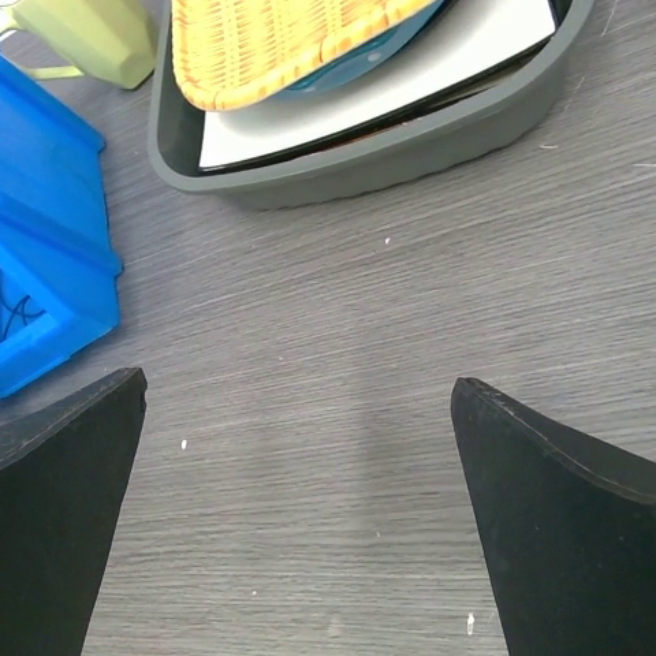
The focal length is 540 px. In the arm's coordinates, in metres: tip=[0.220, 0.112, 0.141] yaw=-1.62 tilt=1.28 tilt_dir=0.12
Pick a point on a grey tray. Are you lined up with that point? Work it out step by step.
Grey tray: pixel (487, 122)
Where the gripper would land if lowered straight down: (433, 449)
Gap right in the image ≈ 0.049 m
Gap up in the image ≈ 0.143 m
Image right, in the arm's axes = (cos(yaw), sin(yaw)) = (cos(-1.62), sin(-1.62)) = (-0.049, -0.999)
Image up, in the arm's axes = (-sin(yaw), cos(yaw)) = (0.999, -0.049)
Move = gap right × image right + gap up × image up = 0.049 × (-0.049, -0.999) + 0.143 × (0.999, -0.049) = (0.140, -0.056) m
New position = tip + move = (0.220, 0.112) + (0.140, -0.056) = (0.360, 0.056) m
Length of the move = √(0.140² + (-0.056)²) = 0.151 m
Lined up (within 0.02 m)? 0.151 ≥ 0.02, so no
